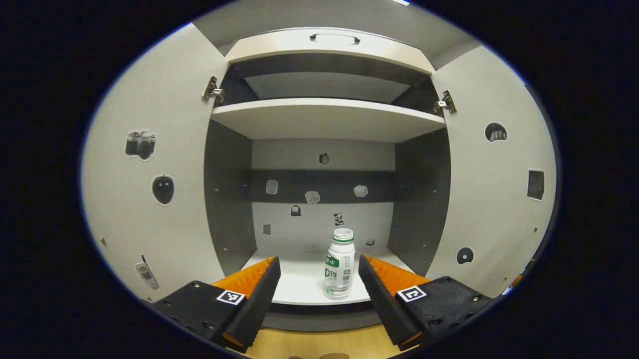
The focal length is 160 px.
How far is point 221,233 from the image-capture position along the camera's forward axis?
0.283 meters

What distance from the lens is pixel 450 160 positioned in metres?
0.249

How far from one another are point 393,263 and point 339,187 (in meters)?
0.341

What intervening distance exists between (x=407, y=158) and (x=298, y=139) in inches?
13.89

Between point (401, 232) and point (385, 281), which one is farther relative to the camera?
point (401, 232)

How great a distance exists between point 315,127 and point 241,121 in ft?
0.578

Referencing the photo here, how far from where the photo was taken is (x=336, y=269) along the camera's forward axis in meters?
0.251

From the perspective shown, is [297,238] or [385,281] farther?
[297,238]

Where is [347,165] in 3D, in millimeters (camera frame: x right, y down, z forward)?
(91, -55, 508)

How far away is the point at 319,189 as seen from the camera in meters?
0.509

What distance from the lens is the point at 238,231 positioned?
1.243ft

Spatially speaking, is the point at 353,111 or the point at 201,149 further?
the point at 353,111

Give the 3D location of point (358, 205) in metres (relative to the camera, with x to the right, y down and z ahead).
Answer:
(0.131, 0.093, 0.517)

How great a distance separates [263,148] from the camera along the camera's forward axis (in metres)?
0.495

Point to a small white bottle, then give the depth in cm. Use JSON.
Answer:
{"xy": [340, 264], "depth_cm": 25.0}

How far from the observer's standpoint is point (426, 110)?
0.963 feet

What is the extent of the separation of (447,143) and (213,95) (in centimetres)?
48.7

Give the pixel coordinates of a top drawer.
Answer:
(332, 42)

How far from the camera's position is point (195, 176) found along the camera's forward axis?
0.200 metres
